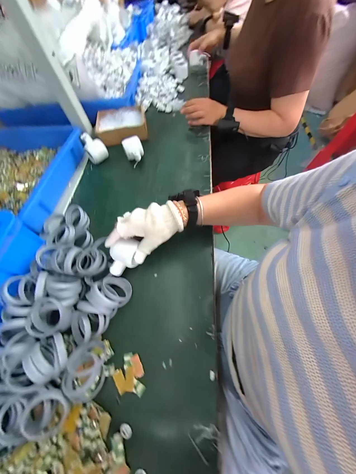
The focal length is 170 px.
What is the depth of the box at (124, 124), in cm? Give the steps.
Edges: (95, 126), (147, 126)
Actual size ≈ 18.7 cm
Size in pixels = 147 - 95 = 52 px
Depth = focal length * actual size / size in pixels = 170 * 18.7 / 52 = 61.1 cm
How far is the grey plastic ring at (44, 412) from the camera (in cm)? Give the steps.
Edges: (22, 435), (64, 396)
Actual size ≈ 8.7 cm
Size in pixels = sqrt((64 - 22)^2 + (435 - 396)^2) = 57 px
Depth = focal length * actual size / size in pixels = 170 * 8.7 / 57 = 25.9 cm
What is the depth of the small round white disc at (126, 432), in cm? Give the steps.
Edges: (125, 423), (125, 440)
Actual size ≈ 2.6 cm
Size in pixels = 440 - 423 = 17 px
Depth = focal length * actual size / size in pixels = 170 * 2.6 / 17 = 26.0 cm
